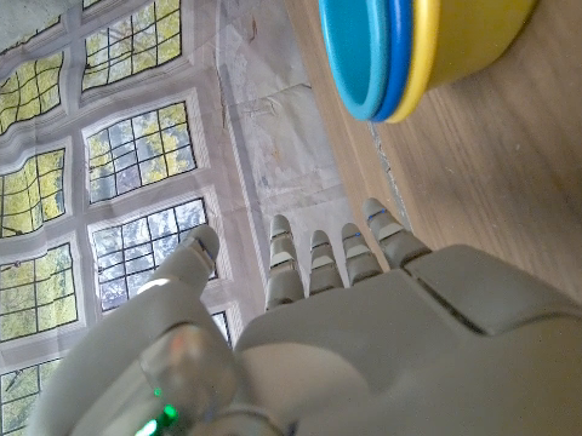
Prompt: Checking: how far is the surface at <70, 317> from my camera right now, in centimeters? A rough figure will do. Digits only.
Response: 58

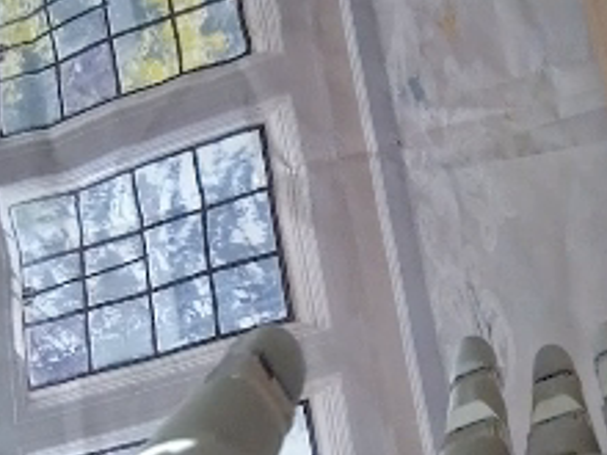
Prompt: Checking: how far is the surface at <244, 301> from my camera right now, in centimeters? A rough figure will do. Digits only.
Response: 56

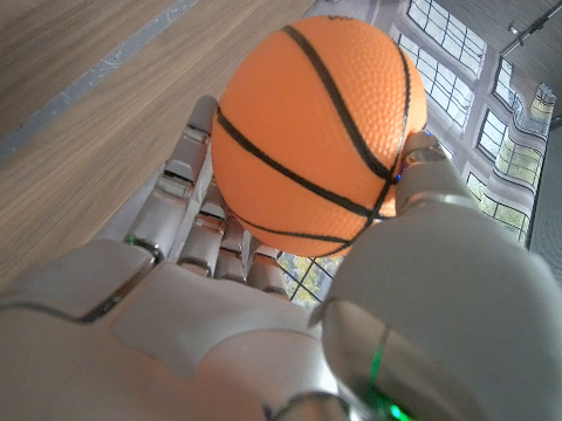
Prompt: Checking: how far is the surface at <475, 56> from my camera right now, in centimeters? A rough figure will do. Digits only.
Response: 97

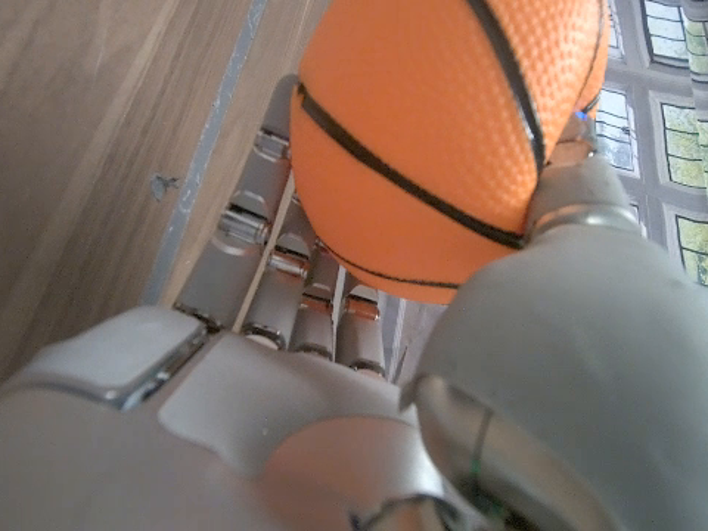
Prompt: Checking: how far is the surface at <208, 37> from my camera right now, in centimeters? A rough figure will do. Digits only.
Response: 24

